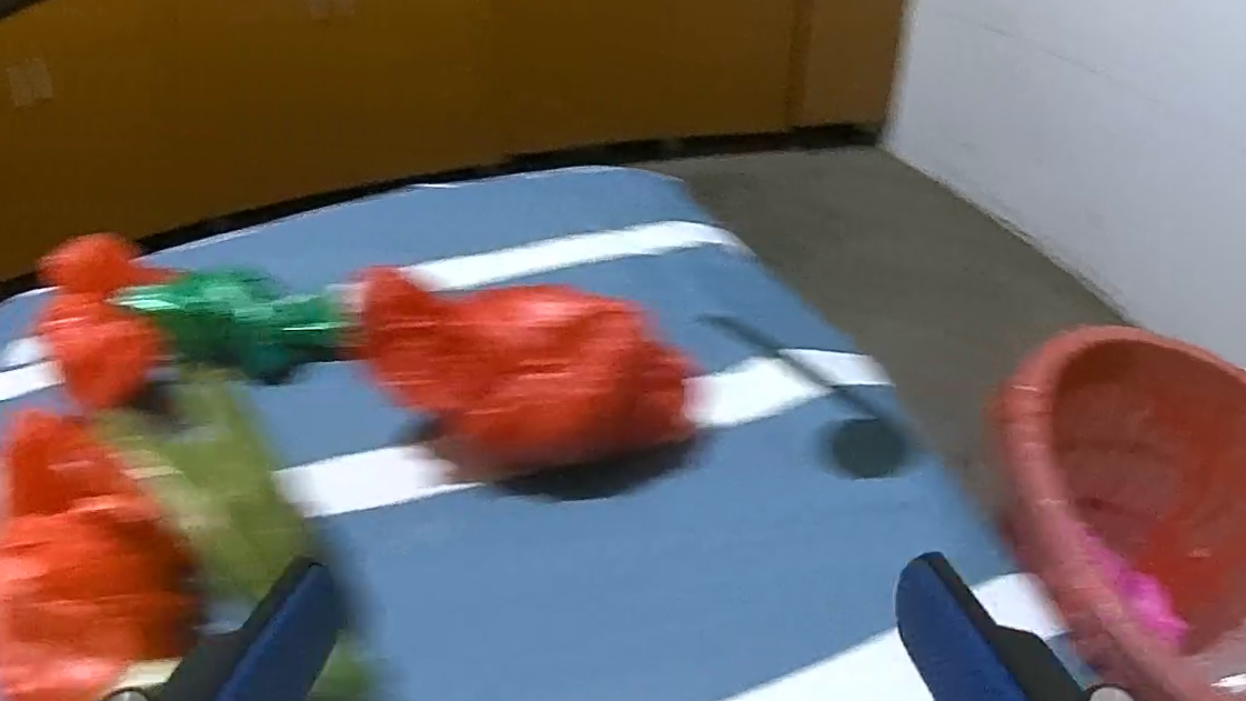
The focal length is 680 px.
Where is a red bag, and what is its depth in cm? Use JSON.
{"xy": [528, 380], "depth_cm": 22.1}
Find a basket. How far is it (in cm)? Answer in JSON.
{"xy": [1133, 440], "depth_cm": 35.0}
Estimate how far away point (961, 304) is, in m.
1.26
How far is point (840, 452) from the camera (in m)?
0.24
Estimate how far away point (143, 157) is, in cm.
123.7
